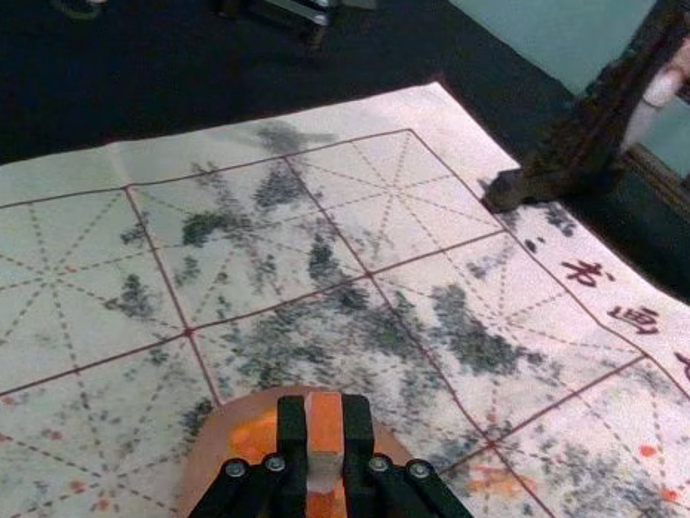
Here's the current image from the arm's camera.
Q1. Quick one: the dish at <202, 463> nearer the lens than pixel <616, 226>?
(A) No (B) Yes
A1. (B) Yes

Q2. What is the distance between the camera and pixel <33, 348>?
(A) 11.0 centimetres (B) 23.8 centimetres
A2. (B) 23.8 centimetres

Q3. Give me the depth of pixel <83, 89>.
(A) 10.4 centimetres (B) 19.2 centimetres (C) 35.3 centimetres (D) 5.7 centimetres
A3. (C) 35.3 centimetres

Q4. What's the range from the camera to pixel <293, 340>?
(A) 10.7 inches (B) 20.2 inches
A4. (A) 10.7 inches

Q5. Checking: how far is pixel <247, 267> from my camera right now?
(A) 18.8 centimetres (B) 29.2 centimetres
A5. (B) 29.2 centimetres

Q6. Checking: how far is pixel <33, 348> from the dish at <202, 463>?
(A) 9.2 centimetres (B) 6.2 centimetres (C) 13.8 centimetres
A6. (A) 9.2 centimetres

